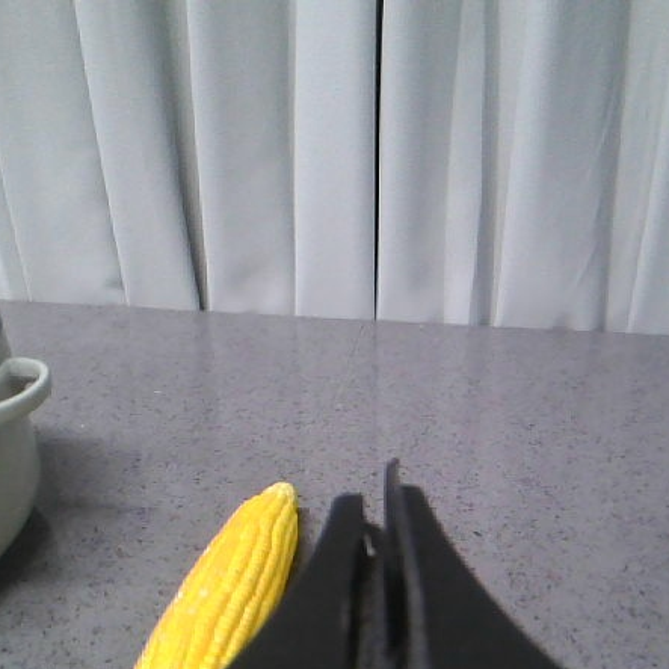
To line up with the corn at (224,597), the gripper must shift left.
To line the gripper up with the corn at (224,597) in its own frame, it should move 7.2 centimetres to the left and 16.6 centimetres down.
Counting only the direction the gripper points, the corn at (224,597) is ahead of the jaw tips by 19.3 centimetres.
